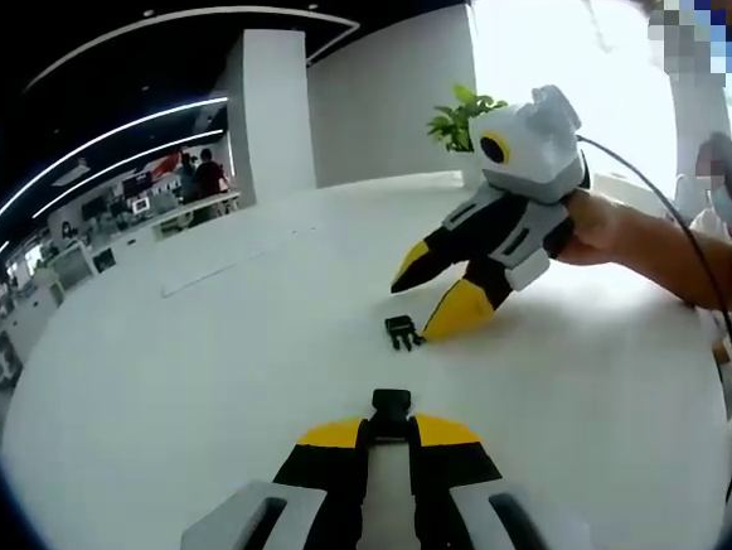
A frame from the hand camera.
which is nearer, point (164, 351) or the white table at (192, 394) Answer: white table at (192, 394)
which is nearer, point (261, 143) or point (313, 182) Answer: point (261, 143)
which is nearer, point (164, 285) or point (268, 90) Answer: point (164, 285)
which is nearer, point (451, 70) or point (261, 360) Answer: point (261, 360)
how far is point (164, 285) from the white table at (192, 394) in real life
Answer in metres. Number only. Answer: 0.255
